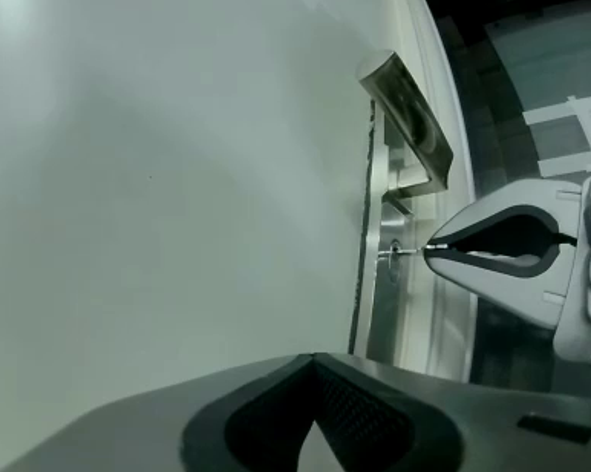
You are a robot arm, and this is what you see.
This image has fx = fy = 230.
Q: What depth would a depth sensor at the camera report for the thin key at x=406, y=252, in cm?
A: 20.5
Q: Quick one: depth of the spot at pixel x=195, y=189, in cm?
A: 10.2
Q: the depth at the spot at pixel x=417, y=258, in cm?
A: 21.9
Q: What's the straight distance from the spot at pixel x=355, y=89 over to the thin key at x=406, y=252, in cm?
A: 16.7
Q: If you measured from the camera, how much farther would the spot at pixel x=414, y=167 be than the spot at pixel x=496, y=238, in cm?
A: 5.1
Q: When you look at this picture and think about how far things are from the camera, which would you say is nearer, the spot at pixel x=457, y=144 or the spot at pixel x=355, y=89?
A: spot at pixel x=355, y=89
